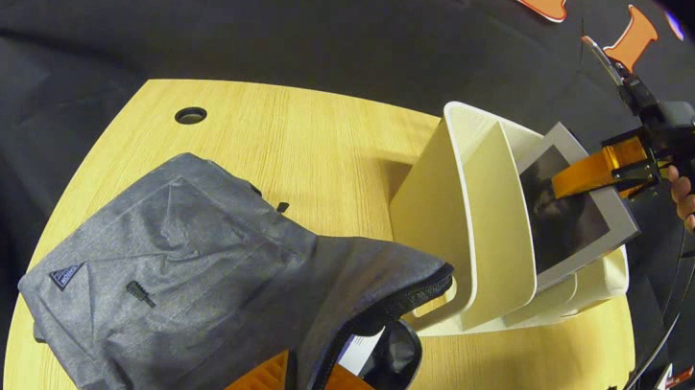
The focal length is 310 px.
Q: When you look at this picture and think about how far things are from the camera, which would you say is nearer, pixel <57, 365> or pixel <328, 169>?
A: That would be pixel <57, 365>.
Q: Tell me if pixel <299, 39> is beyond 10 inches from the camera. Answer yes or no.
A: Yes
Q: Please report the distance between the lens and the schoolbag at pixel <184, 288>. Give it in inches.
A: It's roughly 10.0 inches from the lens.
Q: Distance of the schoolbag at pixel <184, 288> relative to pixel <57, 365>, in inches?
A: It comes to 7.9 inches.
